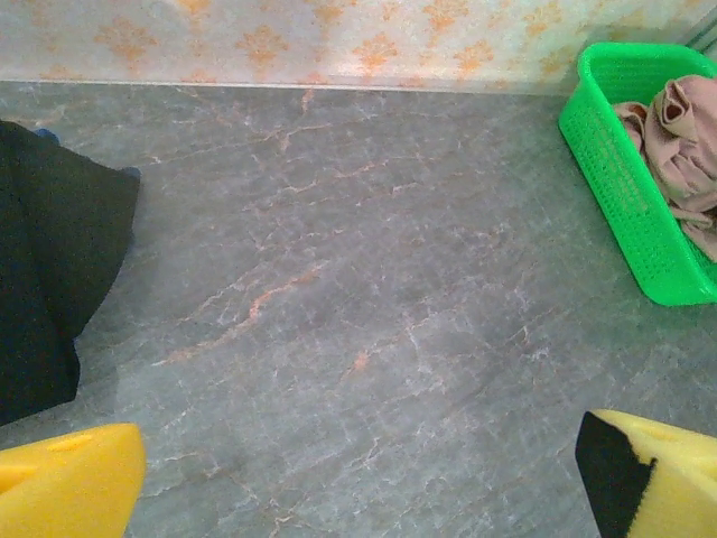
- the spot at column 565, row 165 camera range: 61 centimeters
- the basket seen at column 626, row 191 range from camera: 53 centimeters
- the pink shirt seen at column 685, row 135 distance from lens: 55 centimeters
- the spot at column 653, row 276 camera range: 52 centimeters
